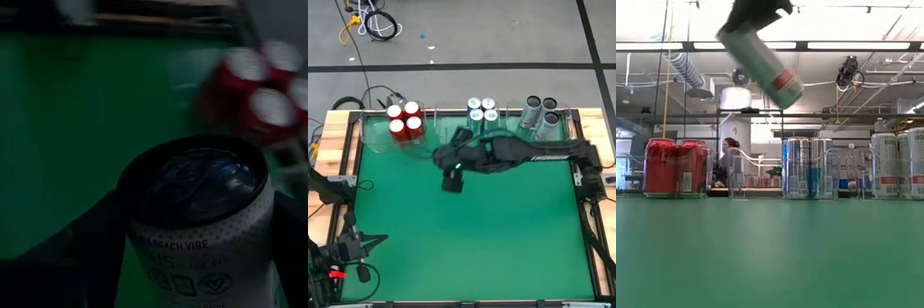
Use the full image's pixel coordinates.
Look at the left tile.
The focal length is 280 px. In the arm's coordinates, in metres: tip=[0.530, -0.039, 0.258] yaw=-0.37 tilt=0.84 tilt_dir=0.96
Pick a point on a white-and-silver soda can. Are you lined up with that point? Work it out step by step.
White-and-silver soda can: at (200, 227)
Spot straight below the gripper: (190, 202)
Gap right in the image ≈ -0.007 m, ignoring height (the point only appears right of the landing spot because of the viewpoint)
Gap up in the image ≈ -0.015 m
Image right, in the arm's axes = (cos(yaw), sin(yaw)) = (cos(-0.37), sin(-0.37)) = (0.932, -0.362)
Image up, in the arm's axes = (-sin(yaw), cos(yaw)) = (0.362, 0.932)
Move = gap right × image right + gap up × image up = -0.007 × (0.932, -0.362) + (-0.015) × (0.362, 0.932) = (-0.012, -0.011) m
Goal = tip + move = (0.530, -0.039) + (-0.012, -0.011) = (0.518, -0.050) m
Length of the move = √((-0.012)² + (-0.011)²) = 0.016 m
Lined up (within 0.02 m)? 0.016 < 0.02, so yes
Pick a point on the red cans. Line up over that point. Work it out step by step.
Red cans: at (265, 94)
Spot straight below the gripper: (190, 202)
Gap right in the image ≈ 0.157 m
Gap up in the image ≈ 0.190 m
Image right, in the arm's axes = (cos(yaw), sin(yaw)) = (cos(-0.37), sin(-0.37)) = (0.932, -0.362)
Image up, in the arm's axes = (-sin(yaw), cos(yaw)) = (0.362, 0.932)
Move = gap right × image right + gap up × image up = 0.157 × (0.932, -0.362) + 0.190 × (0.362, 0.932) = (0.215, 0.120) m
Goal = tip + move = (0.530, -0.039) + (0.215, 0.120) = (0.745, 0.081) m
Length of the move = √(0.215² + 0.120²) = 0.246 m
Lined up already (within 0.02 m)? 0.246 ≥ 0.02, so no
